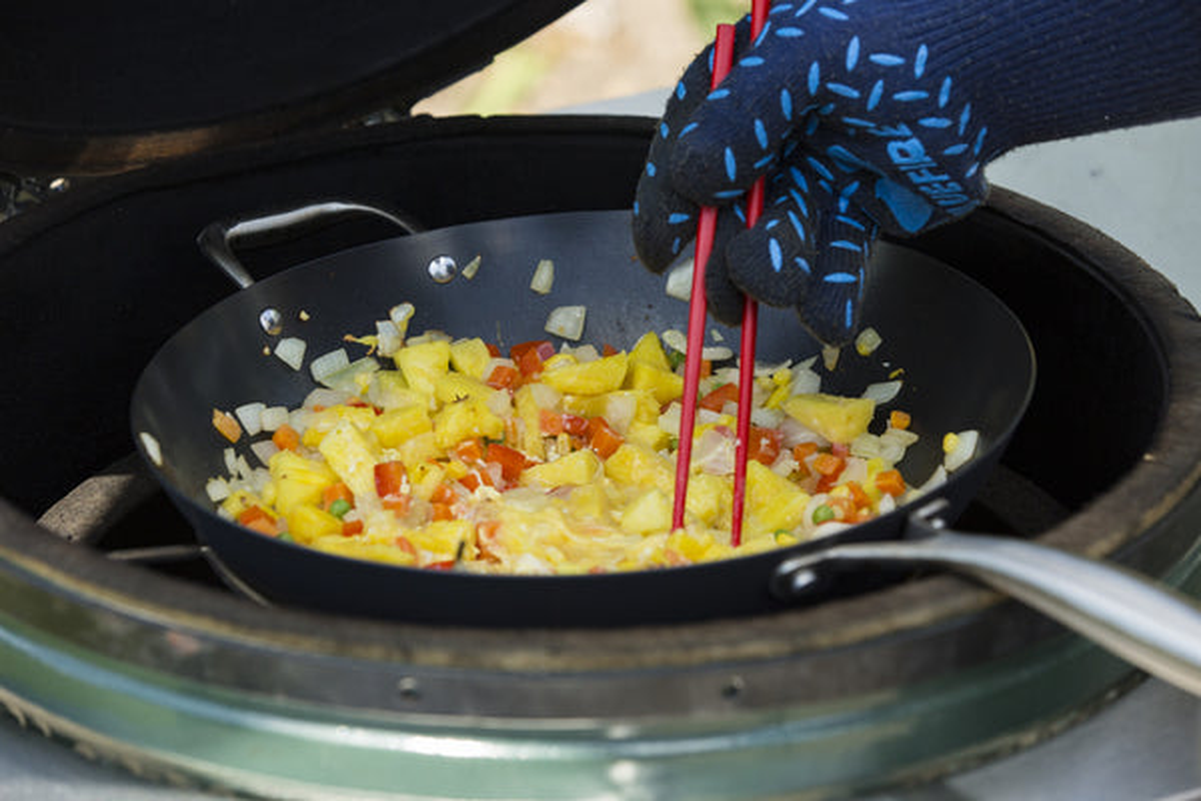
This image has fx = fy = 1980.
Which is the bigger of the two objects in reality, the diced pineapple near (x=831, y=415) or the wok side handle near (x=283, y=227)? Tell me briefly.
The wok side handle is physically larger.
